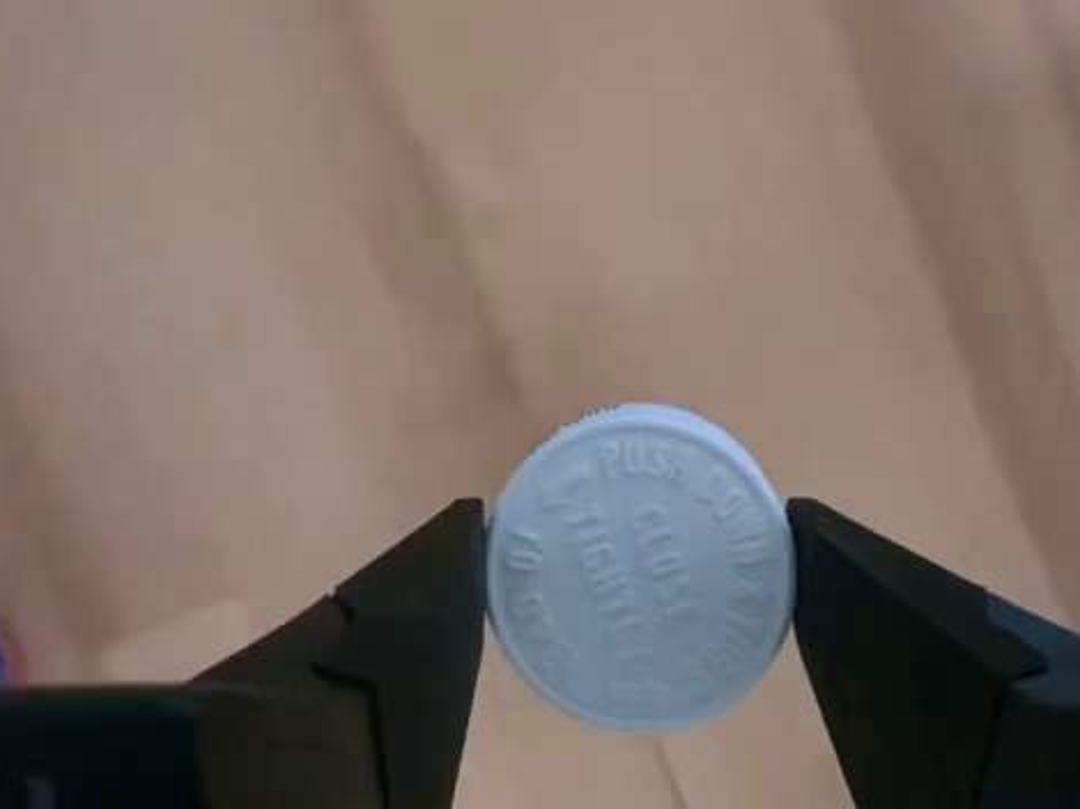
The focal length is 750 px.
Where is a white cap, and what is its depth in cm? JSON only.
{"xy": [642, 545], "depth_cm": 10.5}
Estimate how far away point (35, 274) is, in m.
0.20
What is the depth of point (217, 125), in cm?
19.7
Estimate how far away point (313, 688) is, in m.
0.06
